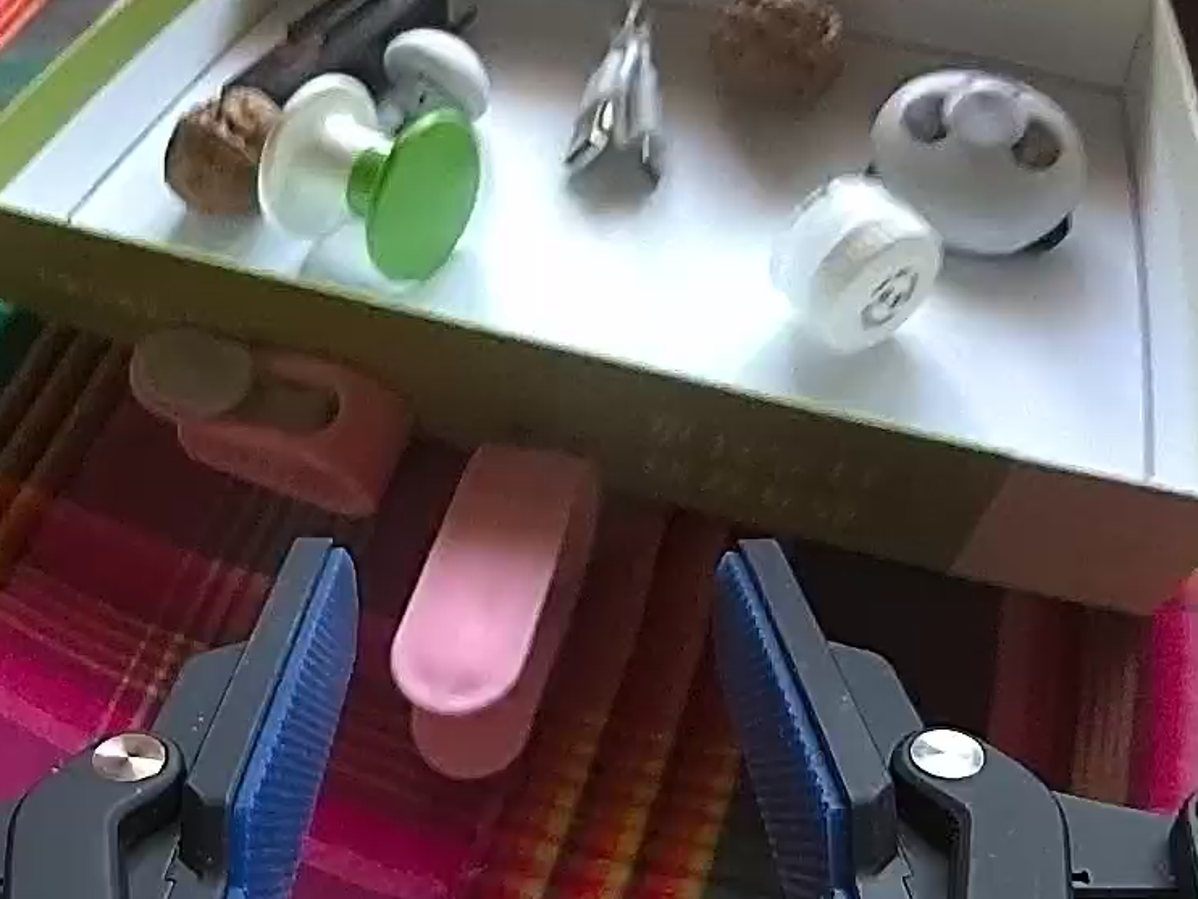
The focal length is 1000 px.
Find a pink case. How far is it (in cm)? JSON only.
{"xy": [473, 649], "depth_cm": 12.3}
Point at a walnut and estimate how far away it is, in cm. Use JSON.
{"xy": [213, 155], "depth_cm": 19.7}
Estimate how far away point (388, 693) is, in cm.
14.4
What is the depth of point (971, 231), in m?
0.183
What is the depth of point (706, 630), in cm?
14.6
